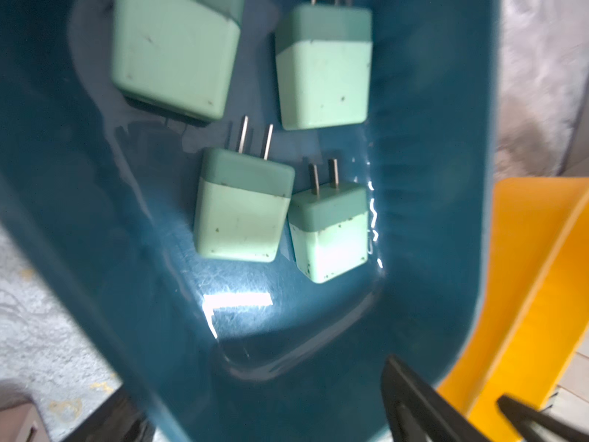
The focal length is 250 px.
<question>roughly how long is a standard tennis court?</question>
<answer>A standard tennis court is about 23.77 m (78 ft) long.</answer>
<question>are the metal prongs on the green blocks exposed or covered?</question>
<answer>The prongs are exposed, sticking out of the darker green ends.</answer>
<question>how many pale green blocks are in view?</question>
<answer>Four blocks</answer>
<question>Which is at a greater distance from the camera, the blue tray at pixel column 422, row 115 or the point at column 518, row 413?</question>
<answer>point at column 518, row 413</answer>
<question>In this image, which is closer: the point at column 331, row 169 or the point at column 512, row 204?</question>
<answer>point at column 331, row 169</answer>
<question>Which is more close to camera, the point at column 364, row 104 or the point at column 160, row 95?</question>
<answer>point at column 160, row 95</answer>
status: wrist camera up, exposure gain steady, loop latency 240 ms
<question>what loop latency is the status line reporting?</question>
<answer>240 ms</answer>
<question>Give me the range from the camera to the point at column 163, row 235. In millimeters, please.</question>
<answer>116</answer>
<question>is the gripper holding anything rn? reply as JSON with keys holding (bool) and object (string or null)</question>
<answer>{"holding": false, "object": null}</answer>
